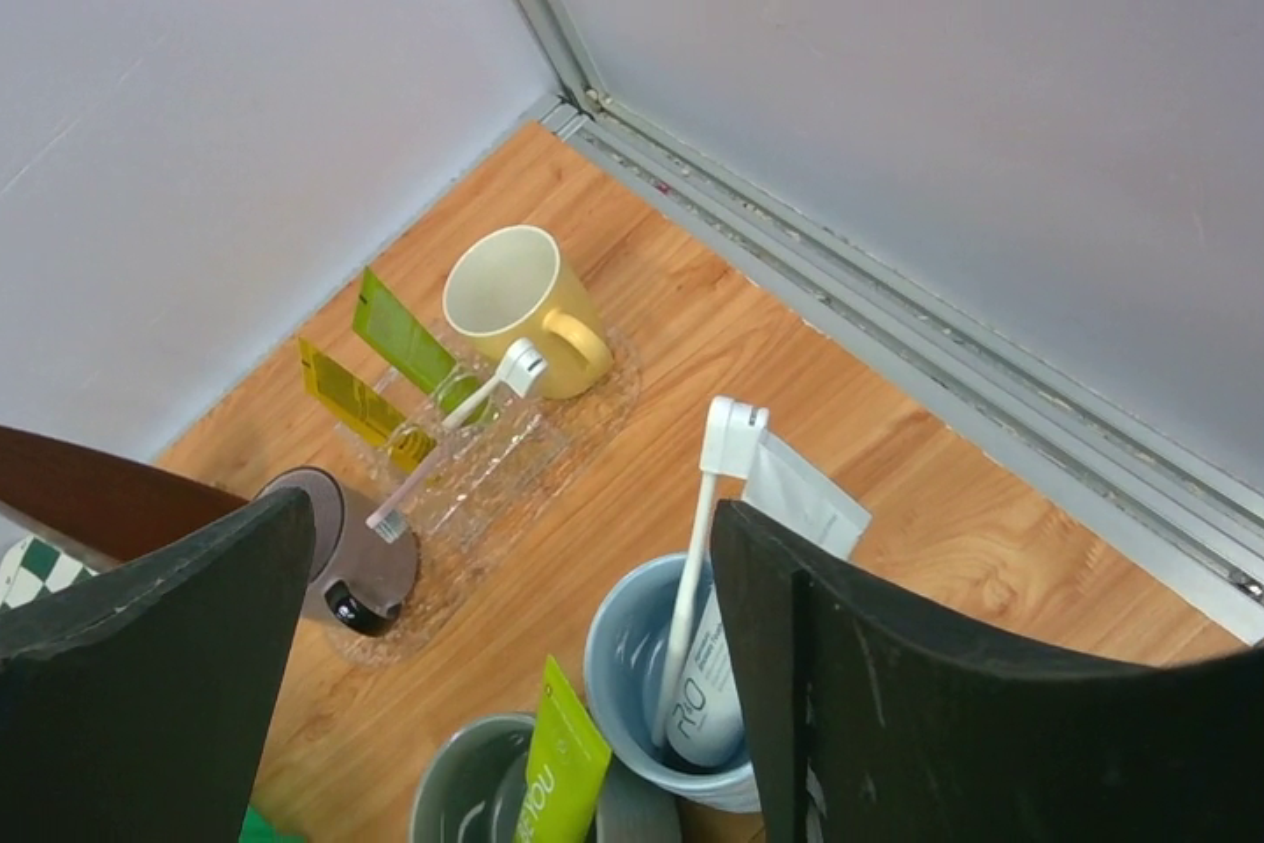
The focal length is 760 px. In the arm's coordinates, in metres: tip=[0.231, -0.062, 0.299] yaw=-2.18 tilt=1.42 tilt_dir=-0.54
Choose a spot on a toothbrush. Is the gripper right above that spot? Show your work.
Toothbrush: at (734, 420)
Going straight down, the gripper lands at: (784, 714)
Gap right in the image ≈ 0.026 m, ignoring height (the point only appears left of the landing spot because of the viewpoint)
Gap up in the image ≈ 0.075 m
Image right, in the arm's axes = (cos(yaw), sin(yaw)) = (cos(-2.18), sin(-2.18)) = (-0.572, -0.820)
Image up, in the arm's axes = (-sin(yaw), cos(yaw)) = (0.820, -0.572)
Move = gap right · image right + gap up · image up = 0.026 · (-0.572, -0.820) + 0.075 · (0.820, -0.572) = (0.047, -0.064) m
Target = tip + move = (0.231, -0.062) + (0.047, -0.064) = (0.278, -0.126) m
Length of the move = √(0.047² + (-0.064)²) = 0.079 m
Lined up (within 0.02 m)? 0.079 ≥ 0.02, so no
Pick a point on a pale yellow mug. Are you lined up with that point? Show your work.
Pale yellow mug: at (511, 294)
Going straight down, the gripper lands at: (784, 714)
Gap right in the image ≈ -0.119 m
Gap up in the image ≈ 0.257 m
Image right, in the arm's axes = (cos(yaw), sin(yaw)) = (cos(-2.18), sin(-2.18)) = (-0.572, -0.820)
Image up, in the arm's axes = (-sin(yaw), cos(yaw)) = (0.820, -0.572)
Move = gap right · image right + gap up · image up = -0.119 · (-0.572, -0.820) + 0.257 · (0.820, -0.572) = (0.279, -0.049) m
Target = tip + move = (0.231, -0.062) + (0.279, -0.049) = (0.510, -0.111) m
Length of the move = √(0.279² + (-0.049)²) = 0.283 m
Lined up (within 0.02 m)? 0.283 ≥ 0.02, so no
